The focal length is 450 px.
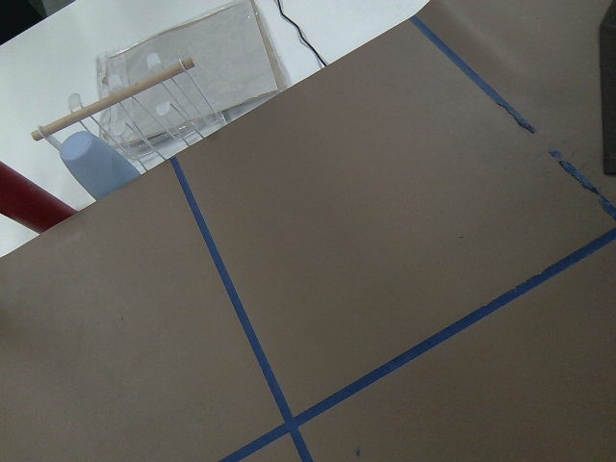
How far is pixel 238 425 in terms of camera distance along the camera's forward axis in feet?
1.550

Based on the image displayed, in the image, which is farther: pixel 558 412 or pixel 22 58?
pixel 22 58

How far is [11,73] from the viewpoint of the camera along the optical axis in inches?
38.89

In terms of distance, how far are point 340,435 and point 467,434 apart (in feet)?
0.397

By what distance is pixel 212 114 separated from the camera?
779 mm

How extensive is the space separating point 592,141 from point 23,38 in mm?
1167

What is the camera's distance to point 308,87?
0.639 metres

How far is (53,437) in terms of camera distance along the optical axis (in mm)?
516

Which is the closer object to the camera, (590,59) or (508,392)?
(508,392)

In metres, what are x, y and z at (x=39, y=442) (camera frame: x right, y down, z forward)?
(-0.312, 0.243, 0.517)

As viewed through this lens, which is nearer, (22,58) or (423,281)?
(423,281)

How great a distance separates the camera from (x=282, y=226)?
558 millimetres

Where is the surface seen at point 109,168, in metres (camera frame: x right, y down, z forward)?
(-0.288, -0.094, 0.647)

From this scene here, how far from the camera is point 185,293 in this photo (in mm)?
552

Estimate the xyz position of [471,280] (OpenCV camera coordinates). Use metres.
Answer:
(0.173, 0.050, 0.476)

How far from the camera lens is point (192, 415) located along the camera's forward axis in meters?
0.489

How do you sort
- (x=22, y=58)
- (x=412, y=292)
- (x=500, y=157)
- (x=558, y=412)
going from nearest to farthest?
(x=558, y=412) < (x=412, y=292) < (x=500, y=157) < (x=22, y=58)

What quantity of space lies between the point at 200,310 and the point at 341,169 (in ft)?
0.807

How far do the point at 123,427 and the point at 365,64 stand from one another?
1.816 feet

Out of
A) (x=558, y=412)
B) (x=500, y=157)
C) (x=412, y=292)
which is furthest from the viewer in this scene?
(x=500, y=157)

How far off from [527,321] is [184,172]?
0.468m

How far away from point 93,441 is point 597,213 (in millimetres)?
605

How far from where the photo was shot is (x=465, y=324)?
46.0cm
